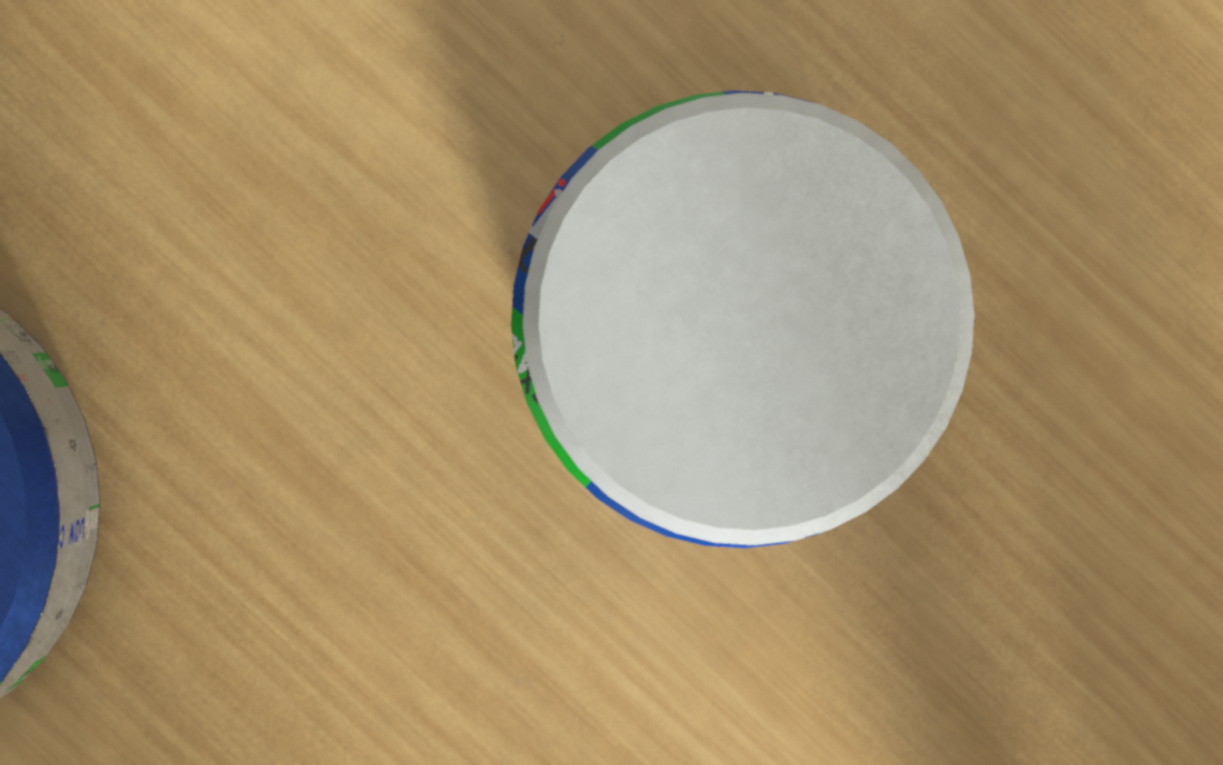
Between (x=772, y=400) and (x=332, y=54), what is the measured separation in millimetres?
144

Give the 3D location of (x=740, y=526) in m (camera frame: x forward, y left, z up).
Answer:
(0.250, -0.016, -0.018)

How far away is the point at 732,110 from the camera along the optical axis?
249 millimetres

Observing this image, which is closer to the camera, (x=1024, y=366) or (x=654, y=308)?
(x=654, y=308)

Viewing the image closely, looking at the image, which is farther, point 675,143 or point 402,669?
point 402,669

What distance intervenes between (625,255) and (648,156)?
12 millimetres

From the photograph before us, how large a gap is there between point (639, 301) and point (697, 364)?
0.41 inches

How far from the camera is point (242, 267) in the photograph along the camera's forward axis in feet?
1.185

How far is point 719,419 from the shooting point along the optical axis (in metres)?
0.250

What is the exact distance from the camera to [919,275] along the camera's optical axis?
0.249 metres

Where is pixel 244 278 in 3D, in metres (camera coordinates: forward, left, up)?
(0.361, 0.065, 0.018)

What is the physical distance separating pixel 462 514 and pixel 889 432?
0.423 feet

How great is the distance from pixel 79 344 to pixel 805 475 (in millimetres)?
164

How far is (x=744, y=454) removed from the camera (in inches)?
9.84

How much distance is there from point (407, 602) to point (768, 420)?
0.131 meters

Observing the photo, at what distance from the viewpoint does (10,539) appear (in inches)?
12.89

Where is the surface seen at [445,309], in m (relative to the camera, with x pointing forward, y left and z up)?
(0.361, 0.029, 0.013)

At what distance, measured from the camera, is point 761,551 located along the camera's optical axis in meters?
0.363

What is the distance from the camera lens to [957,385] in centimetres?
25.1

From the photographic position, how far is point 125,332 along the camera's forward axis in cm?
36.2
